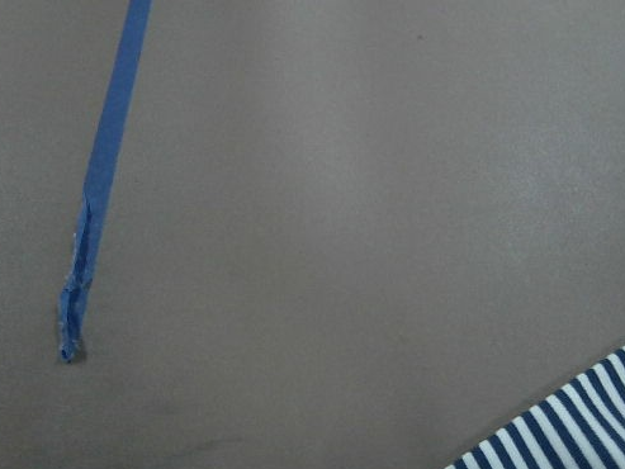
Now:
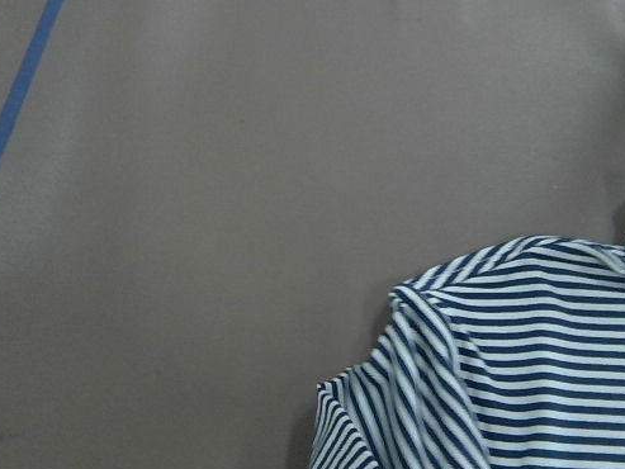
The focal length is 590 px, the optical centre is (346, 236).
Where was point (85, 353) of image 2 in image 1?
[296, 320]
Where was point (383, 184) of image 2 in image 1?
[617, 96]
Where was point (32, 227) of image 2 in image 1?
[190, 169]
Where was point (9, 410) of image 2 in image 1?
[209, 402]
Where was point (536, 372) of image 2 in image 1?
out of view
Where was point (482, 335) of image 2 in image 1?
out of view
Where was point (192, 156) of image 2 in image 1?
[372, 77]
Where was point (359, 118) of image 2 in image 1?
[563, 25]
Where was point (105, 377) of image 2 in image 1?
[331, 350]
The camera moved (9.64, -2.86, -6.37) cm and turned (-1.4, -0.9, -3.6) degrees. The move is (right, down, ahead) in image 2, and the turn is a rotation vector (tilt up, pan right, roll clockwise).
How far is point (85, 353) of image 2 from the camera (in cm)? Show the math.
Same point in image 1: (296, 320)
Lens distortion: small
With the camera's turn undone = (296, 320) rotated by (1.4, 0.9, 3.6) degrees = (301, 302)
Parallax in x = 301 - 85 = 216 px
Pixels from centre = 301 - 346 = -45 px
Depth = (focal length * move right - pixels from centre * move ahead) / parallax = (590 * 9.64 - (-45) * (-6.37)) / 216 = (5687.6 - 286.65) / 216 = 5400.95 / 216 = 25.0 cm
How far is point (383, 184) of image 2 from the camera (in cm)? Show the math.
Same point in image 1: (617, 96)
Lens distortion: small
With the camera's turn undone = (617, 96) rotated by (1.4, 0.9, 3.6) degrees = (639, 97)
Parallax in x = 639 - 383 = 256 px
Pixels from centre = 639 - 346 = 293 px
Depth = (focal length * move right - pixels from centre * move ahead) / parallax = (590 * 9.64 - 293 * (-6.37)) / 256 = (5687.6 - (-1866.41)) / 256 = 7554.01 / 256 = 29.5 cm
